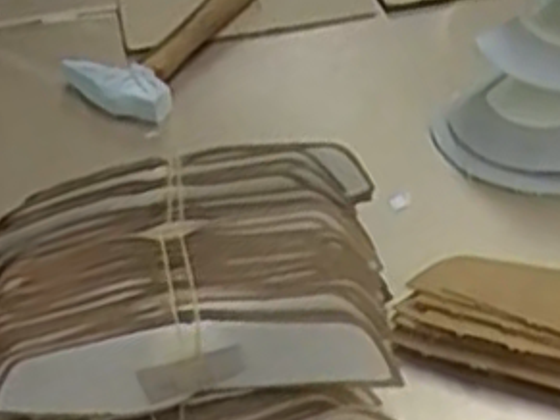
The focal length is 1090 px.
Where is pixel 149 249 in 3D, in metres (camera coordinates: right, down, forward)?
(-0.062, 0.019, 0.519)

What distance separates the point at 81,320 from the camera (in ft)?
1.60

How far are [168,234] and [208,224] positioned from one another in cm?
2.1

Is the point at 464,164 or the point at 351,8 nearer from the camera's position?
the point at 464,164

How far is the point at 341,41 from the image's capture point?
86.5 centimetres

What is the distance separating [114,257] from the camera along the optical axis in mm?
520

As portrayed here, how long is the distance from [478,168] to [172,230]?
10.42 inches

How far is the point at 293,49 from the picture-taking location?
0.86m

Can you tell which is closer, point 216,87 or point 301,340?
point 301,340

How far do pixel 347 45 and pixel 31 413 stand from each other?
44.7 cm

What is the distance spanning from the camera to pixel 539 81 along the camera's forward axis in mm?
690

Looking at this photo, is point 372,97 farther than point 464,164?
Yes

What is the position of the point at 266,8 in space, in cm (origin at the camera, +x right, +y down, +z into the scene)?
(-1.1, -16.1, 87.7)

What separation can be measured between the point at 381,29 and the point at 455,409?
14.91 inches

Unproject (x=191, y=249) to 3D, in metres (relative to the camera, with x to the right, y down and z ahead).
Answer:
(-0.042, 0.019, 0.519)

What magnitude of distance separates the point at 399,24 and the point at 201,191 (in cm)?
37.7

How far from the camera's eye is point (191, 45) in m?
0.85

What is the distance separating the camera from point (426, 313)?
595mm

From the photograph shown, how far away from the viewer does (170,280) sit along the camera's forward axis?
19.57 inches

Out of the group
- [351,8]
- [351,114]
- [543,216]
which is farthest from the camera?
[351,8]

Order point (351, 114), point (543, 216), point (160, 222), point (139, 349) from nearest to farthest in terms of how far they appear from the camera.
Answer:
1. point (139, 349)
2. point (160, 222)
3. point (543, 216)
4. point (351, 114)

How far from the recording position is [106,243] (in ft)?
1.75

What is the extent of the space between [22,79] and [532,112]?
39.6 centimetres
